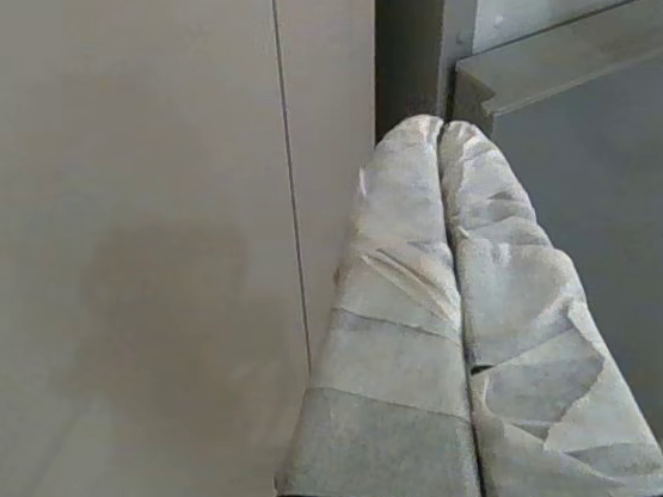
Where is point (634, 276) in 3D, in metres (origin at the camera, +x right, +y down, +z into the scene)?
(0.287, 0.026, 0.726)

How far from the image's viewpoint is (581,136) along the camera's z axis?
52.9 cm

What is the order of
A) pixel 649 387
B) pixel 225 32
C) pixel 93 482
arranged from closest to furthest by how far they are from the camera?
pixel 225 32, pixel 93 482, pixel 649 387

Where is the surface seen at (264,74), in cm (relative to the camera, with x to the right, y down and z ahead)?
(-3.8, -9.9, 43.8)

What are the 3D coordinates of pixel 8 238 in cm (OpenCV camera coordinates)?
(-17.0, -0.6, 42.0)

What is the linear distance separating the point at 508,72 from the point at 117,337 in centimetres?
30.4

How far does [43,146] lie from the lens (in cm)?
39.2

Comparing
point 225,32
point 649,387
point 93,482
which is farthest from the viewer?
point 649,387

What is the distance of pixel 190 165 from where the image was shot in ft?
1.49

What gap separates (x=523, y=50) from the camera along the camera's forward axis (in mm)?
499

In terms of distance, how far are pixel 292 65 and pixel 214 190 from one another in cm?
9.0

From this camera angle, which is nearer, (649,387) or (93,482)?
(93,482)

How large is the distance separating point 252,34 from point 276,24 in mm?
15

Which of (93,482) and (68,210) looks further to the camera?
(93,482)

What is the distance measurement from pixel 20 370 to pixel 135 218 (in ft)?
0.41

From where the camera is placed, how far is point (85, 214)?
436 mm

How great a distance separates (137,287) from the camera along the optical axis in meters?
0.50

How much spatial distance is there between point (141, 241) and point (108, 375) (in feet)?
0.38

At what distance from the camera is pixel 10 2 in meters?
0.34

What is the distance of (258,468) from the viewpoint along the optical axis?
0.74 metres

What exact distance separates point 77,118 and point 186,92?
0.06 meters

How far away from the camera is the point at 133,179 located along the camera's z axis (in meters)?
0.44

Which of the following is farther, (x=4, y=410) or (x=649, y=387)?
(x=649, y=387)
